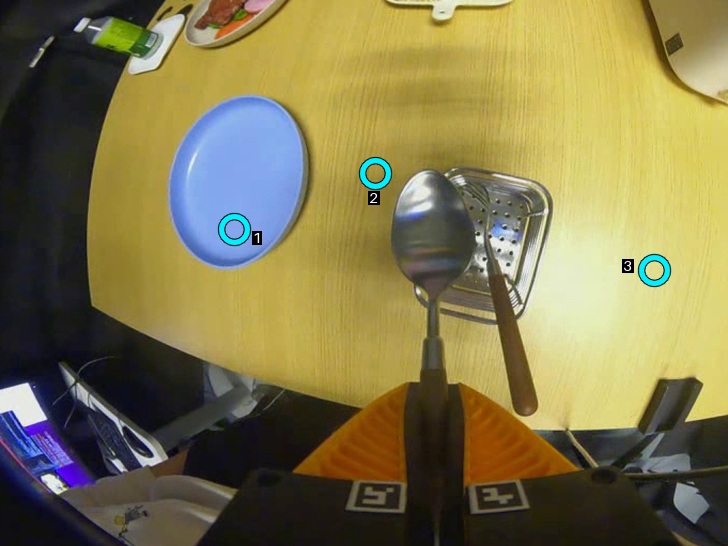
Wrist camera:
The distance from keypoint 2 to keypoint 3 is 28.5 centimeters.
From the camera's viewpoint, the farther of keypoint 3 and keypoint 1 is keypoint 1.
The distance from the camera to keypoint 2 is 32.3 centimeters.
